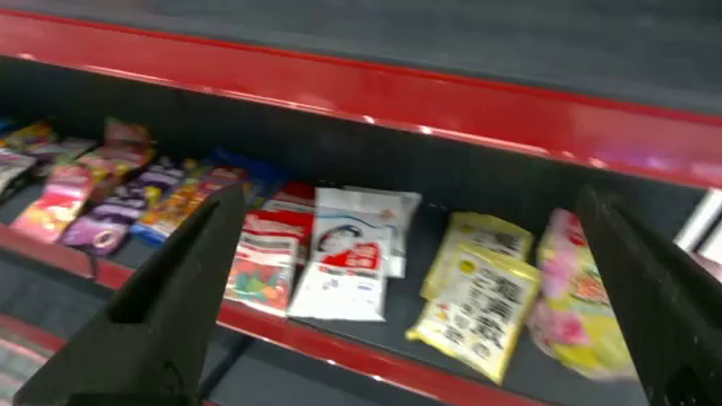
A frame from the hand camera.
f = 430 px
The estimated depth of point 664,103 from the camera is 235 mm.
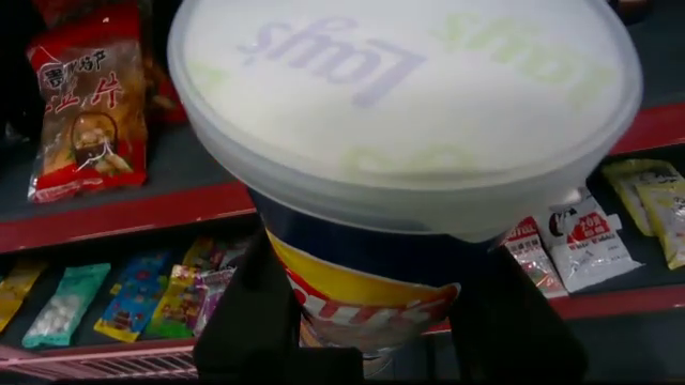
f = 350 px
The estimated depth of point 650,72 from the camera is 345 mm.
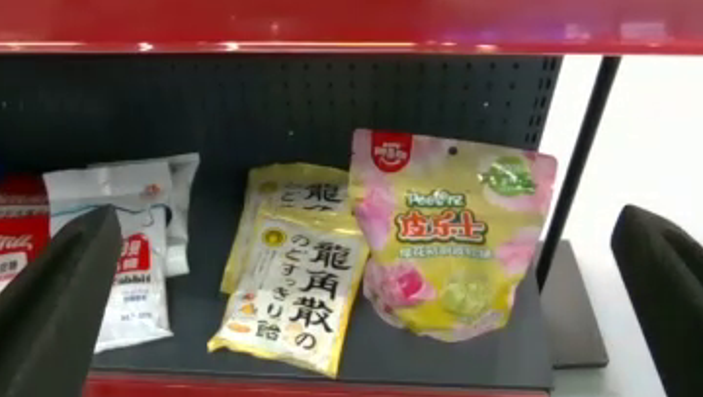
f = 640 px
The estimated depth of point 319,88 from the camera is 725 mm.
